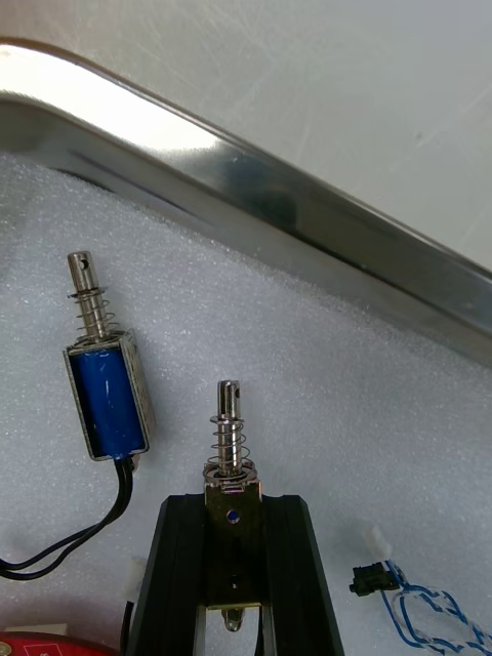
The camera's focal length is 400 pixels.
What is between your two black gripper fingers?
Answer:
A metal solenoid with a spring on its plunger
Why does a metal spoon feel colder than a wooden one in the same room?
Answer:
Metal conducts heat away from your hand faster than wood does.
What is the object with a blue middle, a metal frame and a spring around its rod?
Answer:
It is a small push-pull solenoid with two black wires.
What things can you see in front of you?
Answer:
Two solenoids, a foam-lined metal tray, wires, a black connector, a red object and gripper fingers
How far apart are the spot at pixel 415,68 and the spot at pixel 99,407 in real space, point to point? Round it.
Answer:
5 in
